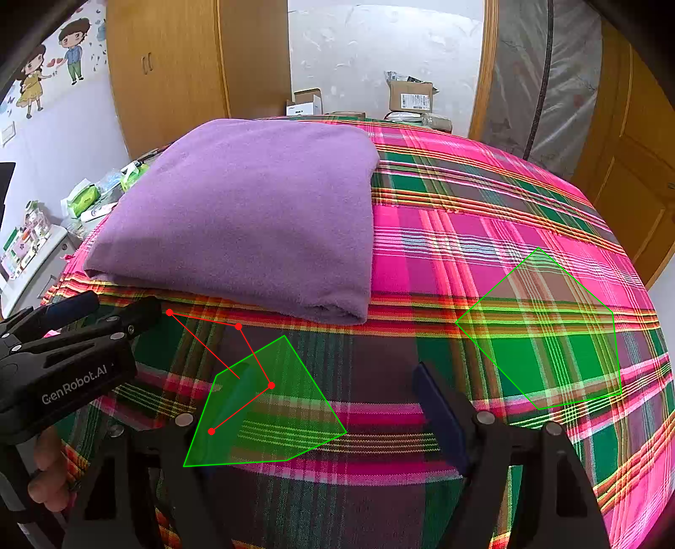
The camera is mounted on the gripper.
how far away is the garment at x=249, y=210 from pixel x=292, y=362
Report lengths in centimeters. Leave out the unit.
9.2
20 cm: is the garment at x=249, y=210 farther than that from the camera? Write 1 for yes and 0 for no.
0
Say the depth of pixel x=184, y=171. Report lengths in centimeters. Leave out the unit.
16.4
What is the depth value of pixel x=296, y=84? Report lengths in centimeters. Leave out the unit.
104.3
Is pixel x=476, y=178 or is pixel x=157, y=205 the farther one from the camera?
pixel x=476, y=178
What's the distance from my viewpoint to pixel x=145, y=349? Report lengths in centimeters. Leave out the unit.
12.8
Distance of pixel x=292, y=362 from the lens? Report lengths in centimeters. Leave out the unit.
12.7
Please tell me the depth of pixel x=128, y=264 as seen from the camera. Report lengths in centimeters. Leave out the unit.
14.1
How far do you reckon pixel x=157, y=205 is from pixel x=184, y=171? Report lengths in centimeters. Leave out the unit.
3.9
